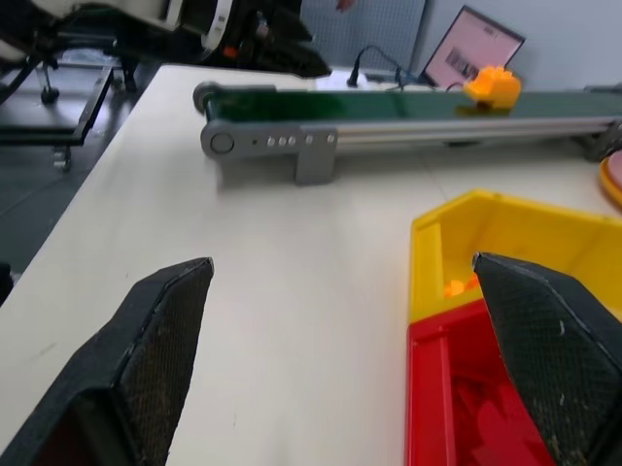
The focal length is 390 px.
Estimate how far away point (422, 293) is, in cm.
27.6
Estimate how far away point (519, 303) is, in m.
0.083
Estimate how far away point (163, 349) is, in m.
0.071
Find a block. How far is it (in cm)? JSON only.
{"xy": [492, 84], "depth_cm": 46.7}
